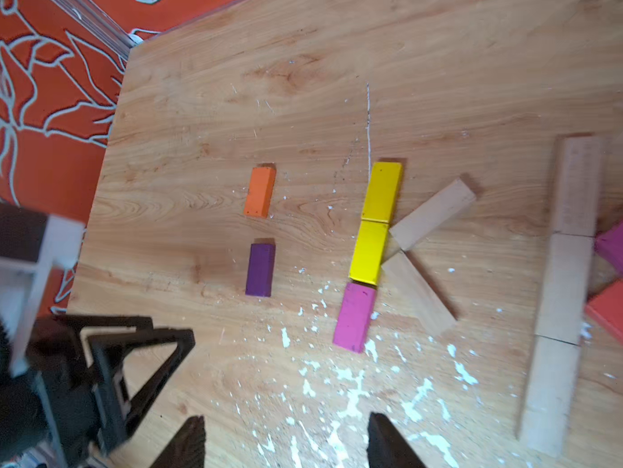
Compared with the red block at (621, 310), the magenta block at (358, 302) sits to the left in the photo.
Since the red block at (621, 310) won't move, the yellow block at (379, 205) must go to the right in the image to meet it.
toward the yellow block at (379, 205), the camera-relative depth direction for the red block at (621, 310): farther
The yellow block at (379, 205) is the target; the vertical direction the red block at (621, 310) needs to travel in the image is up.
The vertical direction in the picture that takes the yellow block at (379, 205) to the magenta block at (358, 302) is down.
